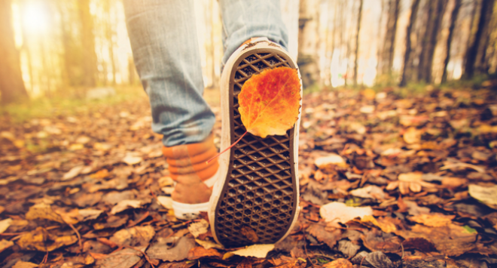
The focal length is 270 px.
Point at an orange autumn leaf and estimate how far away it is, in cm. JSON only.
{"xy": [270, 101], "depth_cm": 31.4}
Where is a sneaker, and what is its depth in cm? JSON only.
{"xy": [254, 161], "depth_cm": 33.3}
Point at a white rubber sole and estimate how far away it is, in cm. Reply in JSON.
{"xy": [227, 133], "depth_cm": 33.1}
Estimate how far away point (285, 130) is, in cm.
31.5
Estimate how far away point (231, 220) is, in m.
0.343
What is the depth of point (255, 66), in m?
0.315
